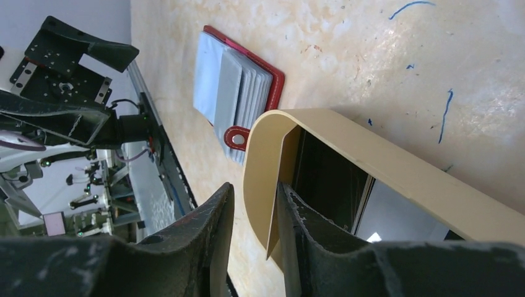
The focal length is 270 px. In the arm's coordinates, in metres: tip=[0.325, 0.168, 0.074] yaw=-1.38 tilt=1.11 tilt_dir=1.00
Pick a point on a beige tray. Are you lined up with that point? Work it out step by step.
Beige tray: pixel (476, 216)
Spot straight below the gripper: (318, 173)
Gap right in the image ≈ 0.092 m
Gap up in the image ≈ 0.011 m (as if seen from straight overhead; perspective puts the point's pixel below the landing spot)
Image right, in the arm's axes = (cos(yaw), sin(yaw)) = (cos(-1.38), sin(-1.38)) = (0.190, -0.982)
Image up, in the arm's axes = (-sin(yaw), cos(yaw)) = (0.982, 0.190)
Move = gap right × image right + gap up × image up = 0.092 × (0.190, -0.982) + 0.011 × (0.982, 0.190) = (0.028, -0.088) m
Goal = tip + move = (0.325, 0.168) + (0.028, -0.088) = (0.353, 0.080) m
Length of the move = √(0.028² + (-0.088)²) = 0.092 m
Lined up (within 0.02 m)? 0.092 ≥ 0.02, so no
